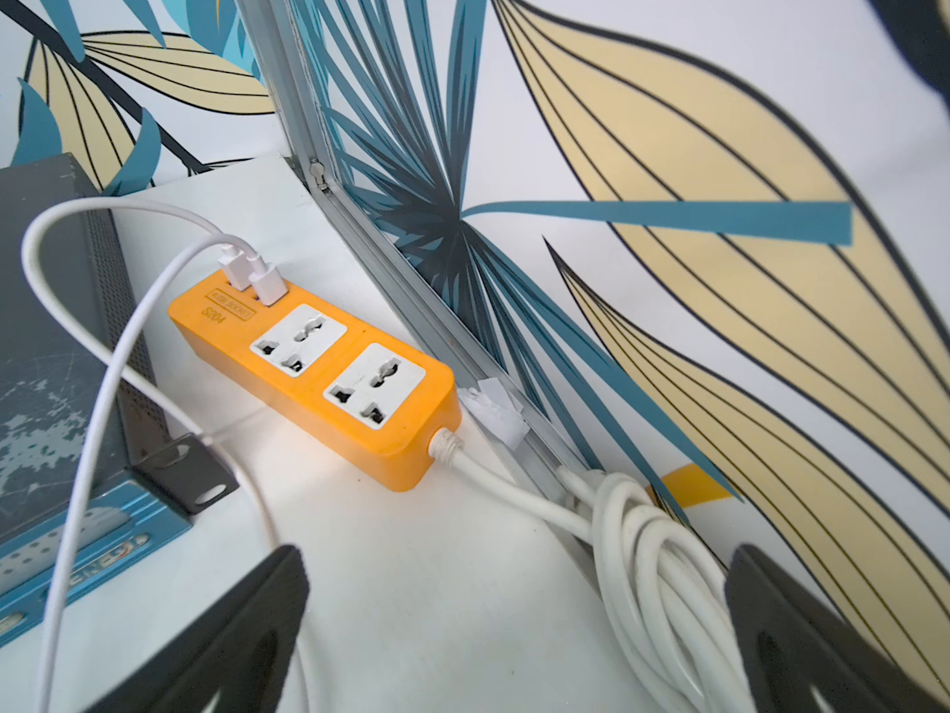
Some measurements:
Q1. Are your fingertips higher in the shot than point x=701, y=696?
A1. Yes.

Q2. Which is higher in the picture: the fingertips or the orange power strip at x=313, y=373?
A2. In the picture, the orange power strip at x=313, y=373 appears higher than the fingertips.

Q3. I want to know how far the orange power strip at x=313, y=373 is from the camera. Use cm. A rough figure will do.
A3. The orange power strip at x=313, y=373 sits about 20 cm away.

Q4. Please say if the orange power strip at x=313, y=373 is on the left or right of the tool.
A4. Going by the photo, left.

